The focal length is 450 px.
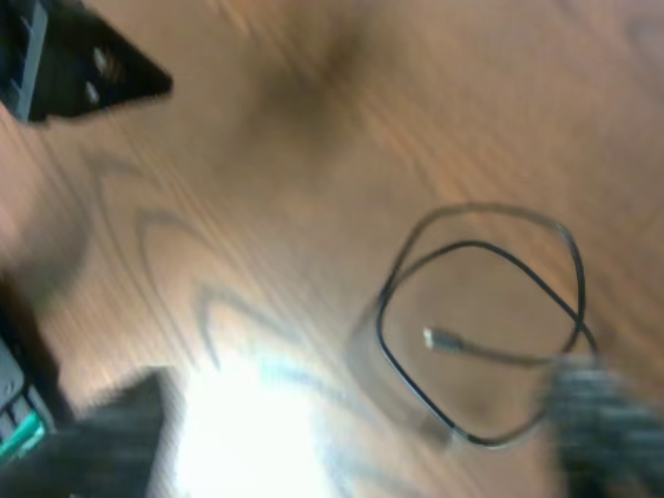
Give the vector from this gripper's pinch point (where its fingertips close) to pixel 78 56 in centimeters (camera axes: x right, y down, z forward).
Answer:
(-14.5, -14.2, 15.8)

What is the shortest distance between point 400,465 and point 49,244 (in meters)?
0.41

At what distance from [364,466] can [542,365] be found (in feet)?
0.54

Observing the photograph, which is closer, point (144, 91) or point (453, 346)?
point (144, 91)

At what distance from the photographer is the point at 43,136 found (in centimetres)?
52.2

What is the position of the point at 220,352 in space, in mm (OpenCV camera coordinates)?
(-100, 93, 410)

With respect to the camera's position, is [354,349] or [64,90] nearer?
[64,90]

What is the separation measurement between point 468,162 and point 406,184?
6.0 cm

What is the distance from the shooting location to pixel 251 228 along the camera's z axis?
43.4 cm

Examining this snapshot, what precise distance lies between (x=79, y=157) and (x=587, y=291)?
20.66 inches

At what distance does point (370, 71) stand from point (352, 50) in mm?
33

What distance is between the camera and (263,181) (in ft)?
1.46

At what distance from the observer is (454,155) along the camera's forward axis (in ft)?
1.34

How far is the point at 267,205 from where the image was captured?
1.432 feet

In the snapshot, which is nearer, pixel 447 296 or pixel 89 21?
pixel 89 21

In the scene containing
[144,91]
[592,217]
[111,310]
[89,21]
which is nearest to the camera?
[89,21]

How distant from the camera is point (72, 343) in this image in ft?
1.46

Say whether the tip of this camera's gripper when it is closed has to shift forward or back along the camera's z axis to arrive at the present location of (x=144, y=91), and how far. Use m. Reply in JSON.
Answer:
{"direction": "forward", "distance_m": 0.214}

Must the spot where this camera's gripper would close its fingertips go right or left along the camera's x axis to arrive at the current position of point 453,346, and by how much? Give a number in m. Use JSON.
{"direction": "right", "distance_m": 0.097}

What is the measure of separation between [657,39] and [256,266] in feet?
1.39

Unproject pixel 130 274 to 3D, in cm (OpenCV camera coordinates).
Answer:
(-19.9, 2.5, 45.0)

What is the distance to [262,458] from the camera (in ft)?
1.24

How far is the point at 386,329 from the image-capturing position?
1.254 feet

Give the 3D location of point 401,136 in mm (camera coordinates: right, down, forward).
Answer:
(67, -107, 425)

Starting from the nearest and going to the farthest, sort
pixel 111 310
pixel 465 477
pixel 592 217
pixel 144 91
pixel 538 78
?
pixel 144 91 → pixel 465 477 → pixel 592 217 → pixel 538 78 → pixel 111 310

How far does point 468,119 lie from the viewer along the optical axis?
415mm

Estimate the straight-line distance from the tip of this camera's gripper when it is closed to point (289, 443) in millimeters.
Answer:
311
